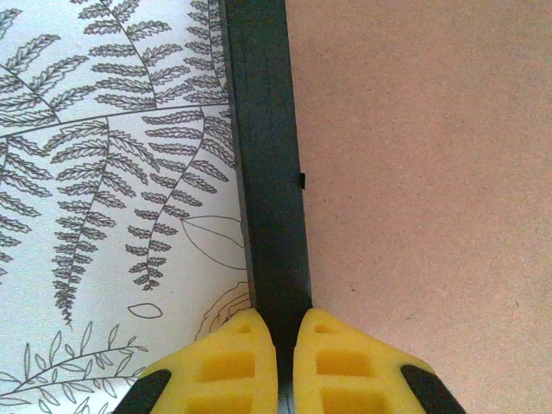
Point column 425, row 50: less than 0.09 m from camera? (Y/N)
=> N.
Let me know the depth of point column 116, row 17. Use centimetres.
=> Point column 116, row 17 sits about 8.8 cm away.
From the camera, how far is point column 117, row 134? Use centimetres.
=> Estimated at 9.1 cm.
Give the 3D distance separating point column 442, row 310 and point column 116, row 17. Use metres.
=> About 0.138 m, straight-line.
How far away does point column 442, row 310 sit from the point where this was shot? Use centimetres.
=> Looks like 11.9 cm.
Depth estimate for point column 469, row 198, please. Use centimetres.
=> I'd estimate 11.8 cm.
